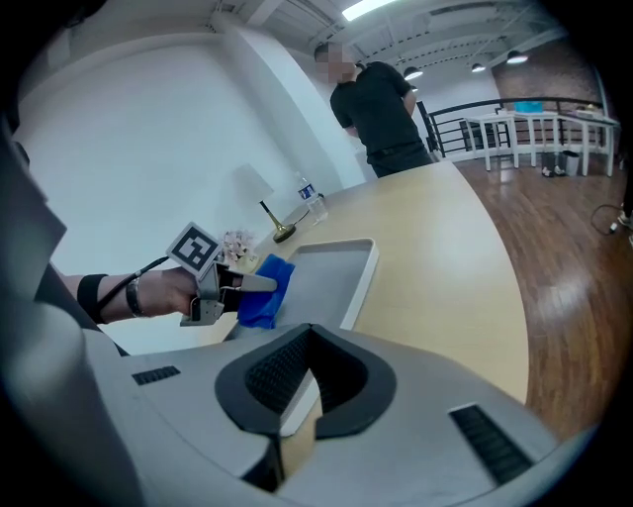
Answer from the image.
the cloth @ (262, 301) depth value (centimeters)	26
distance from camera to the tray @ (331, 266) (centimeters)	34
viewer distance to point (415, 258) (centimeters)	25
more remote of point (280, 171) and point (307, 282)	point (280, 171)
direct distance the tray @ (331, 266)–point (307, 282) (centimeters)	7
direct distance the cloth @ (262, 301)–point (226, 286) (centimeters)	7
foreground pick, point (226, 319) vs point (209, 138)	point (226, 319)
